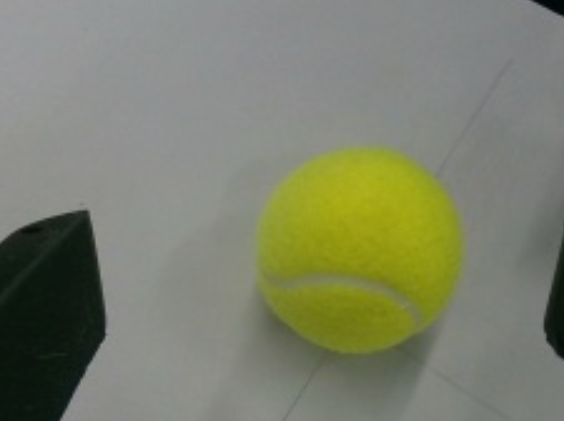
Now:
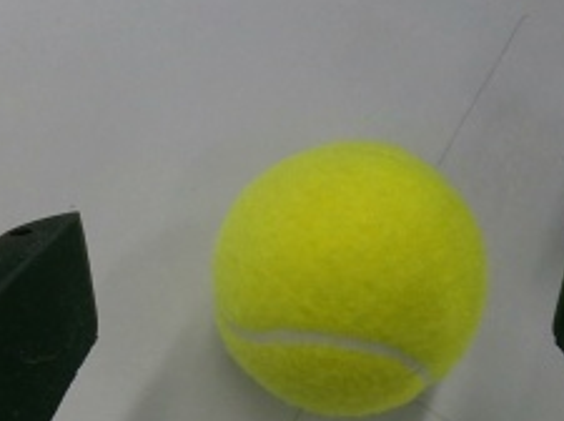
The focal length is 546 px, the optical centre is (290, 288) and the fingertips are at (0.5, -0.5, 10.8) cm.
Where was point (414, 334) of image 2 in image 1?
[404, 276]
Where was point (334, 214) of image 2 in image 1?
[346, 191]
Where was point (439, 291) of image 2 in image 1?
[423, 247]
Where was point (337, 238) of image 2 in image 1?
[348, 207]
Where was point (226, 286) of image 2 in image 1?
[267, 248]
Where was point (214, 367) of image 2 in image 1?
[255, 322]
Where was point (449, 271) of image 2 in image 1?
[430, 233]
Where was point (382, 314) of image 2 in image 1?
[380, 261]
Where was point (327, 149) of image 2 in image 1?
[342, 150]
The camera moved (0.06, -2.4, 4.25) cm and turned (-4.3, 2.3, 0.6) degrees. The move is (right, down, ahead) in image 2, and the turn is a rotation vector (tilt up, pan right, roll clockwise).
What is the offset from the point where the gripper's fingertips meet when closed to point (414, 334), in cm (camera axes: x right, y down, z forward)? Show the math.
Match in image 1: (404, 276)
Lens distortion: small
Without the rotation = (404, 276) rotated by (4.3, -2.3, -0.6) degrees = (381, 234)
Disparity in y = 234 - 334 = -100 px
Pixels from centre = 234 - 288 = -54 px
Depth = (focal length · move down - pixels from centre · move ahead) / disparity = (546 · (-2.4) - (-54) · 4.25) / (-100) = (-1310.4 - (-229.5)) / (-100) = -1080.9 / (-100) = 10.8 cm
Right of the camera = (x - centre x) · depth / focal length = (414 - 290) · 10.8 / 546 = 2.5 cm
Down from the camera = (y - centre y) · depth / focal length = (334 - 288) · 10.8 / 546 = 0.9 cm
Offset = (right, down, depth) - fingertips = (2.5, 0.9, 10.8) - (0.5, -0.5, 10.8) = (2.0, 1.4, 0.0) cm
Is that point where the fingertips would close? maybe
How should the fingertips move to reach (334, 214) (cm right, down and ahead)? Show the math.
Match in image 1: (346, 191)
Lens distortion: small
Without the rotation = (346, 191) rotated by (4.3, -2.3, -0.6) degrees = (323, 148)
Disparity in y = 148 - 214 = -66 px
Pixels from centre = 148 - 288 = -140 px
Depth = (focal length · move down - pixels from centre · move ahead) / disparity = (546 · (-2.4) - (-140) · 4.25) / (-66) = (-1310.4 - (-595)) / (-66) = -715.4 / (-66) = 10.8 cm
Right of the camera = (x - centre x) · depth / focal length = (334 - 290) · 10.8 / 546 = 0.9 cm
Down from the camera = (y - centre y) · depth / focal length = (214 - 288) · 10.8 / 546 = -1.5 cm
Offset = (right, down, depth) - fingertips = (0.9, -1.5, 10.8) - (0.5, -0.5, 10.8) = (0.4, -1.0, 0.0) cm
Is that point where the fingertips would close? yes
